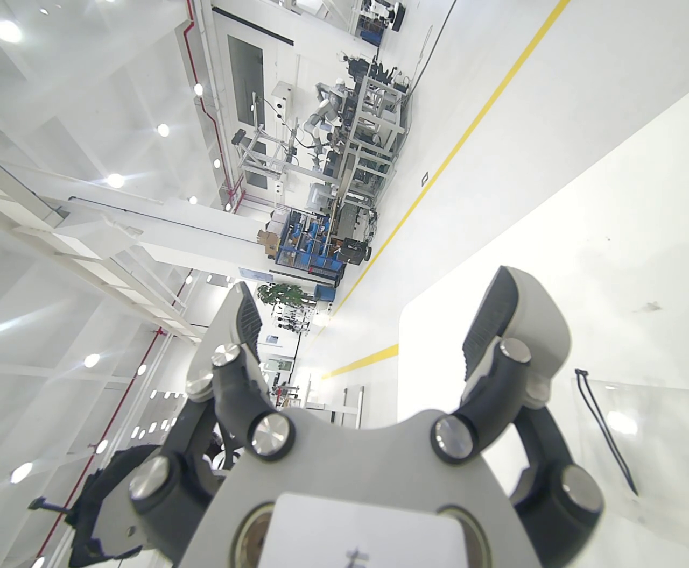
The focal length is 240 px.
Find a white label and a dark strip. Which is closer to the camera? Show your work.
White label: at (309, 531), depth ≈ 4.5 cm
Dark strip: at (278, 36), depth ≈ 545.4 cm
Comparison: 4.5 < 545.4
Closer to the camera: white label
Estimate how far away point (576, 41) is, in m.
1.154
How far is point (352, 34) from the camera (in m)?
5.609
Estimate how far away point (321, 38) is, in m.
5.445
